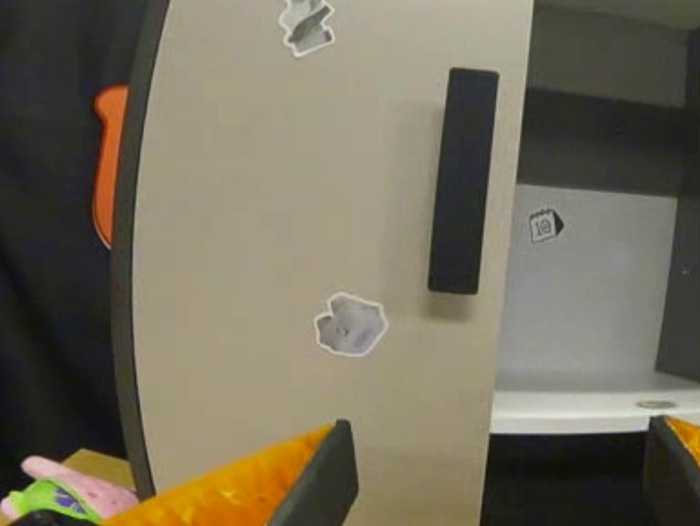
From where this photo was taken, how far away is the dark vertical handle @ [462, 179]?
30.7 cm
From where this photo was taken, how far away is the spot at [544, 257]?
65.1 cm
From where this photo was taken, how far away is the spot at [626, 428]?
39.4 cm
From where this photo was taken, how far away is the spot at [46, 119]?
76.8 cm
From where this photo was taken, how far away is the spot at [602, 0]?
52.2 cm
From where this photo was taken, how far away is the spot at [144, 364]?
38.0 cm
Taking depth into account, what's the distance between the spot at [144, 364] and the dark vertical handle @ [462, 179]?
25.4 cm
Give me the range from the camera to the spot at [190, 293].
36.7 cm
